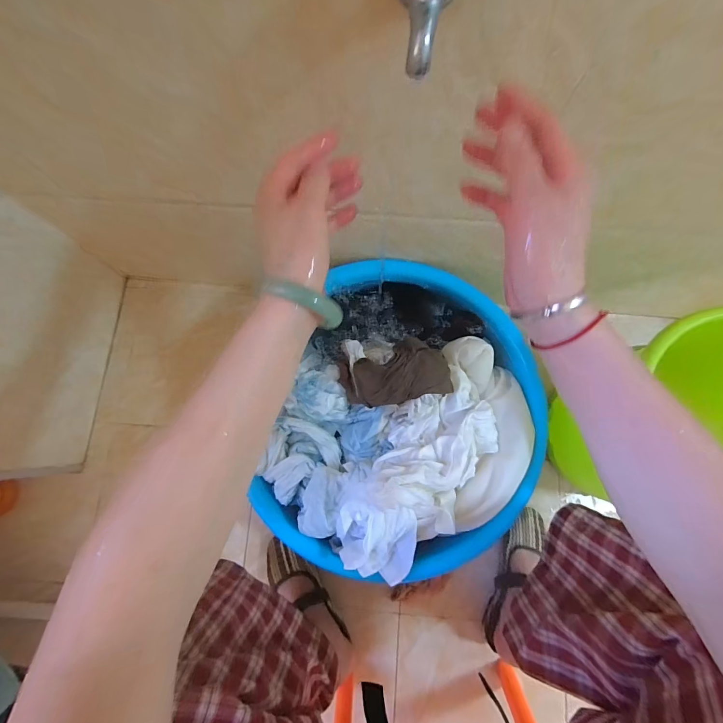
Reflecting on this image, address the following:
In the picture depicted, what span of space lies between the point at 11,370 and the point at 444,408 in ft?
2.15

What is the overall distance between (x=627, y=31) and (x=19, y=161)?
0.65 m

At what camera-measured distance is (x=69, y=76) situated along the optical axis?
33.5 centimetres

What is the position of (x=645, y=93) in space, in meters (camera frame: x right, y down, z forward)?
(0.240, -0.226, 0.301)

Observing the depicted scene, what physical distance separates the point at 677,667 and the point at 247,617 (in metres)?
0.46

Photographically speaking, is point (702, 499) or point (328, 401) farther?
point (328, 401)

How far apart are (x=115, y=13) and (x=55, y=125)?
18.8 centimetres

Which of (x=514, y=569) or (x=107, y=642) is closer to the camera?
(x=107, y=642)

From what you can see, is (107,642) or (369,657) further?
(369,657)

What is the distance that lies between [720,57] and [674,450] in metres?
0.30

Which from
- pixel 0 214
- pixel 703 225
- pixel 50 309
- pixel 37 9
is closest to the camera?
pixel 37 9

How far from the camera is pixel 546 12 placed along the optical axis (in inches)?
10.12

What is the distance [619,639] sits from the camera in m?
0.35

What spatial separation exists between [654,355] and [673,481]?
12.76 inches

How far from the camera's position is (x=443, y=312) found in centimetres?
61.1

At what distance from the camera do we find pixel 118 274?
2.472 feet

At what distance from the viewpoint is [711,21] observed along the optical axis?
25.3 cm

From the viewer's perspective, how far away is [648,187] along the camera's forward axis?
1.366ft

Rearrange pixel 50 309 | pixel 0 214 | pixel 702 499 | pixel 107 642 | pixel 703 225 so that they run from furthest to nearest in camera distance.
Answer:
1. pixel 50 309
2. pixel 0 214
3. pixel 703 225
4. pixel 702 499
5. pixel 107 642

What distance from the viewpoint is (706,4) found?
244 mm

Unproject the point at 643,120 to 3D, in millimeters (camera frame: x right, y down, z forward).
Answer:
(255, -218, 323)

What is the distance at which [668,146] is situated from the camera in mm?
357

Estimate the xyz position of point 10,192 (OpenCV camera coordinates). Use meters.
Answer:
(-0.503, -0.242, 0.511)
